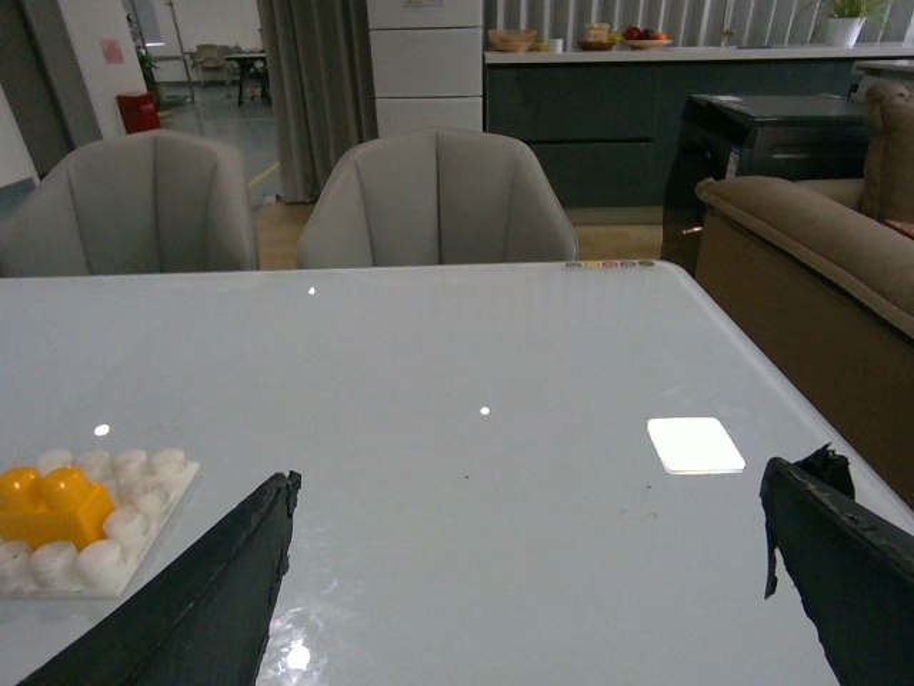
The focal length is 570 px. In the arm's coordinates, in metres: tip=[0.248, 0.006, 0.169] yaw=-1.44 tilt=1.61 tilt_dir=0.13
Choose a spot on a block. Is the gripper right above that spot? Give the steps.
Block: at (50, 506)
Spot straight below the gripper: below the picture
Gap right in the picture: about -0.290 m
Gap up in the picture: about 0.210 m
Picture right, in the arm's axes = (cos(yaw), sin(yaw)) = (cos(-1.44), sin(-1.44)) = (0.130, -0.991)
Picture up, in the arm's axes = (-sin(yaw), cos(yaw)) = (0.991, 0.130)
Move = gap right * picture right + gap up * picture up = -0.290 * (0.130, -0.991) + 0.210 * (0.991, 0.130) = (0.170, 0.315) m
New position = tip + move = (0.248, 0.006) + (0.170, 0.315) = (0.418, 0.321) m
Length of the move = sqrt(0.170^2 + 0.315^2) = 0.358 m
Lined up (within 0.02 m)? 0.358 >= 0.02, so no
